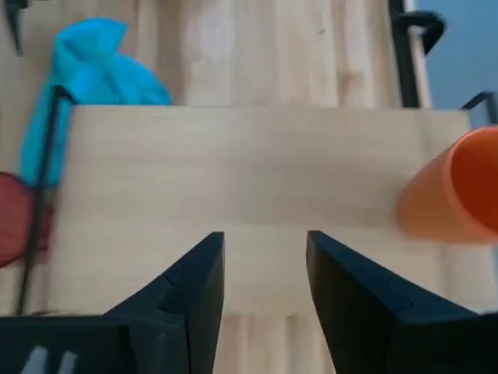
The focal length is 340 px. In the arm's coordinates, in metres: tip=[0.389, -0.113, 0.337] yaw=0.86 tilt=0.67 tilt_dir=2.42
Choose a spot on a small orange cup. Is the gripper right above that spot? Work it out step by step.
Small orange cup: pixel (480, 203)
Going straight down, the gripper lands at: (247, 277)
Gap right in the picture ≈ 0.199 m
Gap up in the picture ≈ 0.060 m
Picture right, in the arm's axes = (cos(yaw), sin(yaw)) = (cos(0.86), sin(0.86)) = (0.652, 0.758)
Picture up, in the arm's axes = (-sin(yaw), cos(yaw)) = (-0.758, 0.652)
Move = gap right × picture right + gap up × picture up = 0.199 × (0.652, 0.758) + 0.060 × (-0.758, 0.652) = (0.084, 0.190) m
Goal = tip + move = (0.389, -0.113) + (0.084, 0.190) = (0.473, 0.077) m
Distance to move = √(0.084² + 0.190²) = 0.208 m
Lined up (within 0.02 m)? 0.208 ≥ 0.02, so no
